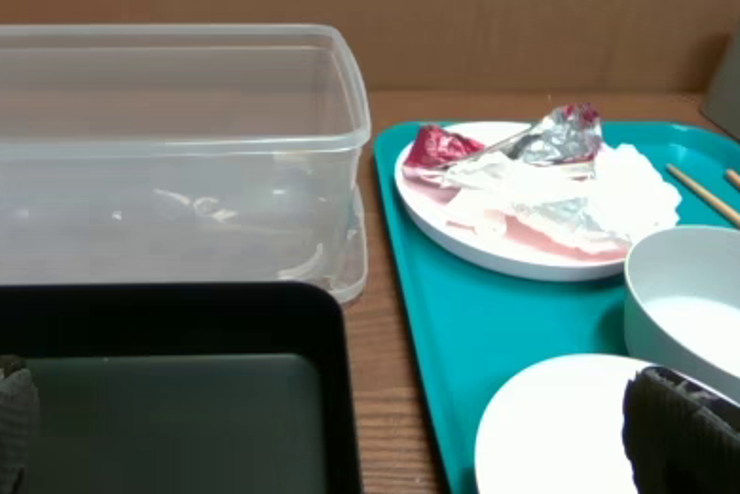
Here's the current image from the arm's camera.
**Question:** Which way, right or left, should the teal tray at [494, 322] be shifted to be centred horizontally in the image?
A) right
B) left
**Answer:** B

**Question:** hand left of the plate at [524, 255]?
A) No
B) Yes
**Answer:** B

